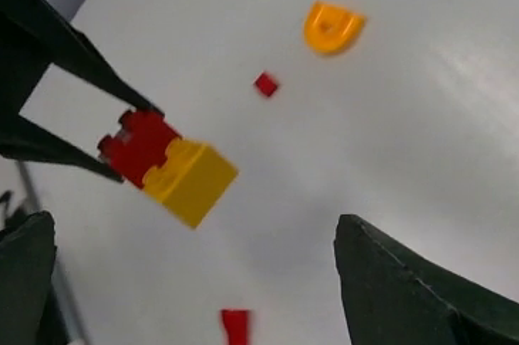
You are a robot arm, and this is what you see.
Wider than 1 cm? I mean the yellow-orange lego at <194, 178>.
Yes
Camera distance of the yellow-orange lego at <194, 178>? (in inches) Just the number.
9.1
